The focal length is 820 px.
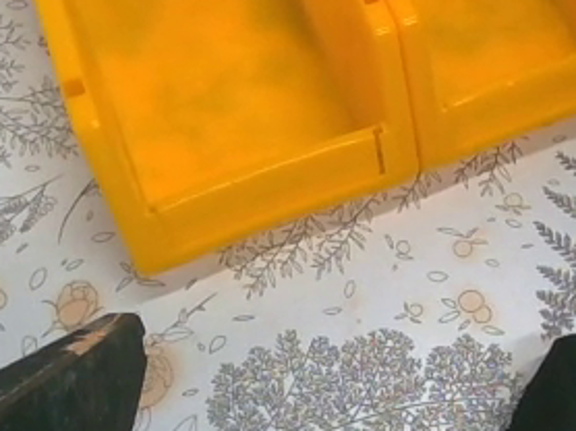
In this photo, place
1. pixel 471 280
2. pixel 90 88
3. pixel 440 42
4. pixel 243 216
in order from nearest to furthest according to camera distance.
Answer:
1. pixel 90 88
2. pixel 243 216
3. pixel 471 280
4. pixel 440 42

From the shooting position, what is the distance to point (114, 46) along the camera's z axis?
38.5 cm

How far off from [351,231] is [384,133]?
5.3 cm

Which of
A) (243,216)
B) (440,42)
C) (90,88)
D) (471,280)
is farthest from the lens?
(440,42)

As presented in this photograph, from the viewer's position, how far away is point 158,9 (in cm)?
39.2

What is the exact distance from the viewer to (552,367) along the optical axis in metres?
0.30

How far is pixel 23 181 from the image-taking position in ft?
1.20

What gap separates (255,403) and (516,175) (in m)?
0.15

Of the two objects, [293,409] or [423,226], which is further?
[423,226]

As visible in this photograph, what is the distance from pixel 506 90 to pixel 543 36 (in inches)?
2.90

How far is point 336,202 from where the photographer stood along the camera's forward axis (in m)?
0.33

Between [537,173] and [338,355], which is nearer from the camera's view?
[338,355]

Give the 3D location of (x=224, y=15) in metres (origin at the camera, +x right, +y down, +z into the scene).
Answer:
(-0.029, -0.094, 0.391)

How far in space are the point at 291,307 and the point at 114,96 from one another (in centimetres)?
12.4

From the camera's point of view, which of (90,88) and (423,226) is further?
(423,226)

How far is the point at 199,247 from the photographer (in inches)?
12.69

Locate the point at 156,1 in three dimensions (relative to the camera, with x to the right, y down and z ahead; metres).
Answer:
(-0.060, -0.100, 0.394)

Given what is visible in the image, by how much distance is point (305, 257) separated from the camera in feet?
1.15

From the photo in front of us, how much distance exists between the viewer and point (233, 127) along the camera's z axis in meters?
0.37

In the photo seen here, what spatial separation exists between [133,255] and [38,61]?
0.406 ft

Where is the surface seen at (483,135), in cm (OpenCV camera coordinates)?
(8.3, -3.4, 33.7)

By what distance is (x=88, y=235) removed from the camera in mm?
355
